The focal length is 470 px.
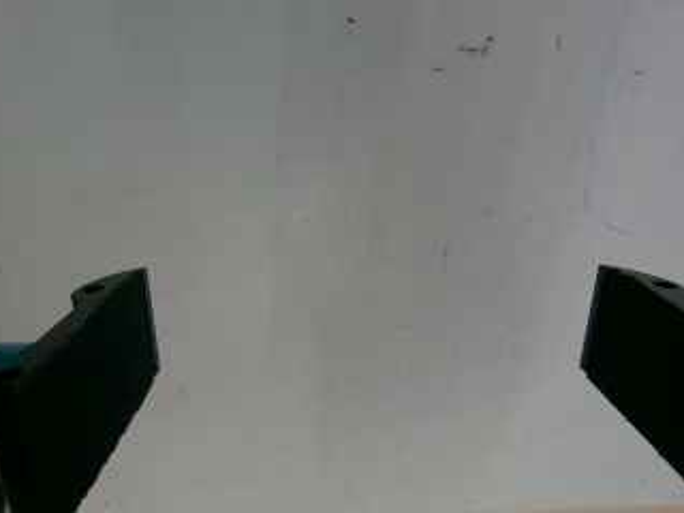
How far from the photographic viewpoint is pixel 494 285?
236mm

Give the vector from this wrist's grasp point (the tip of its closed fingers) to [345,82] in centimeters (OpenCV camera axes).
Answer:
(-0.2, -7.9, 8.2)

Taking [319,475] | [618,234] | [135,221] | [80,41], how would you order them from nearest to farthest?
[80,41], [135,221], [618,234], [319,475]

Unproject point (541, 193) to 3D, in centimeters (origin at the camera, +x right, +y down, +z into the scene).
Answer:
(9.2, -2.9, 22.0)

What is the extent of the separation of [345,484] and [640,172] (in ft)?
0.753

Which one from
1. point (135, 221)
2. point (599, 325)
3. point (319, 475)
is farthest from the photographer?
point (319, 475)

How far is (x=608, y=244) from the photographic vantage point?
23.2cm

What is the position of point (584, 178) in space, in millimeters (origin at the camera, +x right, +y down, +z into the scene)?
(111, -36, 218)

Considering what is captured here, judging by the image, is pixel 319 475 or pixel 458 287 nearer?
pixel 458 287

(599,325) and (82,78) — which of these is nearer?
(599,325)

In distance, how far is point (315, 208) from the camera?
0.700 ft

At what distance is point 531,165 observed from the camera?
214 millimetres

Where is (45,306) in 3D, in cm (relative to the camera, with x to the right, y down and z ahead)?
(-14.7, 2.5, 22.1)

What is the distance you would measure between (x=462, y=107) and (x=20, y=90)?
186 millimetres

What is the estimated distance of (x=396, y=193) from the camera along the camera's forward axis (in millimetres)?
214

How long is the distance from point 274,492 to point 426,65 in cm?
25.0

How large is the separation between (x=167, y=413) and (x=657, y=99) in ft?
0.927

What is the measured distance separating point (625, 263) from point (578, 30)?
11.4 cm

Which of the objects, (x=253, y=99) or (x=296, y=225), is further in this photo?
(x=296, y=225)

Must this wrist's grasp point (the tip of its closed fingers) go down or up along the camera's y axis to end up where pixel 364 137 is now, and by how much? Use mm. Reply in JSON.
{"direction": "up", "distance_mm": 58}

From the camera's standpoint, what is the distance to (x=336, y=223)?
21.7 cm

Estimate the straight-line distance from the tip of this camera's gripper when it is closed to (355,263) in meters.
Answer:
0.113

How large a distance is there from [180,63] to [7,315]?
152 mm

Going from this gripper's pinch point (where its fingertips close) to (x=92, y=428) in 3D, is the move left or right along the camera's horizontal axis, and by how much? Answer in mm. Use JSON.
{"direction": "left", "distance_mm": 42}

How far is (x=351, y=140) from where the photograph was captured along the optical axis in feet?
0.667

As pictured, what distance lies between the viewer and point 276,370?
245 millimetres

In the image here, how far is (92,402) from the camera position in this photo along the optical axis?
0.233 ft
